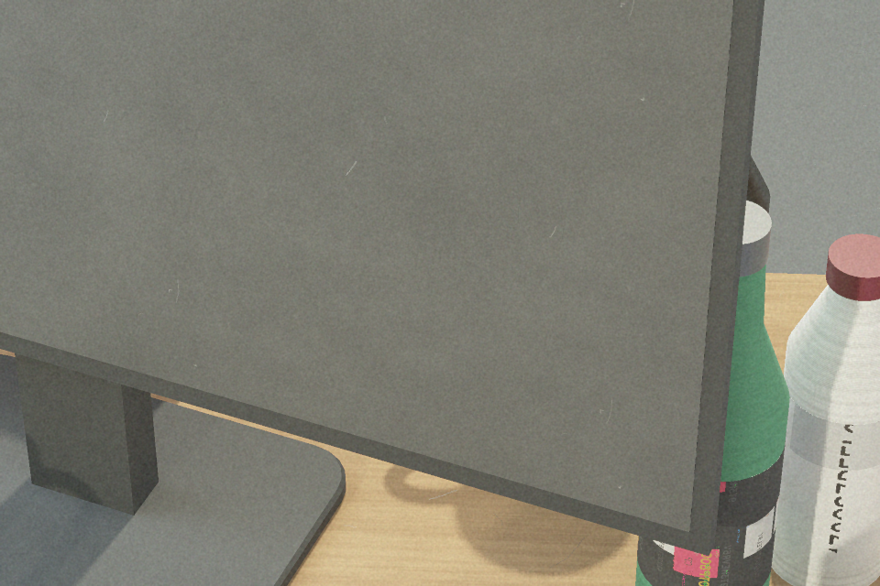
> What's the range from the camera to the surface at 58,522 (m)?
From the look of it, the surface at 58,522 is 1.27 m from the camera.
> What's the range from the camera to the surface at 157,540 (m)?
From the look of it, the surface at 157,540 is 1.26 m from the camera.
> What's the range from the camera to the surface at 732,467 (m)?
From the look of it, the surface at 732,467 is 1.13 m from the camera.
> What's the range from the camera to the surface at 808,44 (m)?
From the look of it, the surface at 808,44 is 2.94 m from the camera.
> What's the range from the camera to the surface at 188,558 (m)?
From the look of it, the surface at 188,558 is 1.25 m from the camera.
